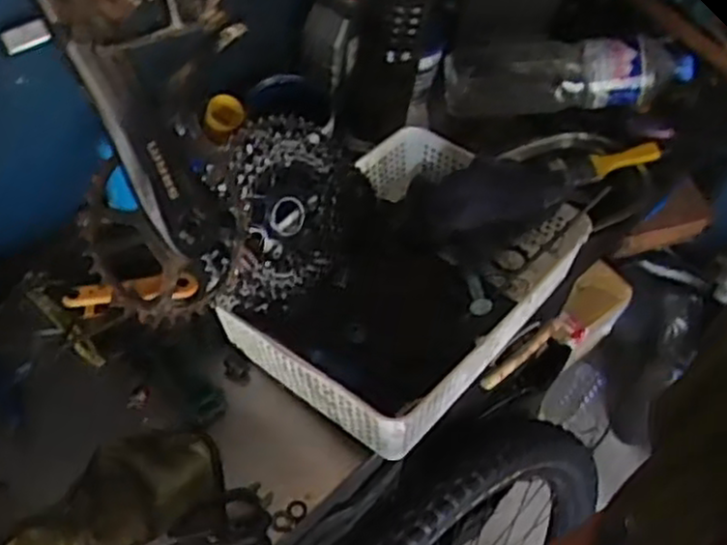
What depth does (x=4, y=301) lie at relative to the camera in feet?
2.539

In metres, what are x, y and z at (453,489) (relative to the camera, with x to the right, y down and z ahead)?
(0.103, 0.247, 0.859)

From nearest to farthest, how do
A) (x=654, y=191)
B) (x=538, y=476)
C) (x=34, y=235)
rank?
(x=34, y=235)
(x=654, y=191)
(x=538, y=476)

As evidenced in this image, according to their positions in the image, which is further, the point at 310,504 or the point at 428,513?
the point at 428,513

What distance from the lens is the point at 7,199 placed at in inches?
29.14

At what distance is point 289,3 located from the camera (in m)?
0.816

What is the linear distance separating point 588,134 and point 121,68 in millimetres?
649

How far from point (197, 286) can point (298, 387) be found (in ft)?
0.494

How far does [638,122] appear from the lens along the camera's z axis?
935 millimetres

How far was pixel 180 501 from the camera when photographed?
65.8 cm

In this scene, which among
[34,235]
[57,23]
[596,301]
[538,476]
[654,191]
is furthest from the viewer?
[596,301]

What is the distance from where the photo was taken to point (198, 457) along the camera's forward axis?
686 mm

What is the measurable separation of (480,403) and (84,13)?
69.5cm

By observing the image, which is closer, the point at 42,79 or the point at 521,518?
the point at 42,79

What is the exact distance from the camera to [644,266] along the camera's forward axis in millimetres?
1416

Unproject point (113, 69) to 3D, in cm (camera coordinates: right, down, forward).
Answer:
(-15.2, -12.4, 45.9)

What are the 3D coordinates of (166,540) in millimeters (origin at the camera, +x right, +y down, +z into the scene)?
(-165, 224, 630)

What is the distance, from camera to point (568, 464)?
1.052 metres

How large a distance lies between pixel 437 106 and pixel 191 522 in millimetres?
591

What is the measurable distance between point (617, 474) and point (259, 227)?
1168mm

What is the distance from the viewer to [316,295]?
0.793m

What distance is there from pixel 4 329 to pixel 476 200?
506 millimetres

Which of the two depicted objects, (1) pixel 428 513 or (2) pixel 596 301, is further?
(2) pixel 596 301
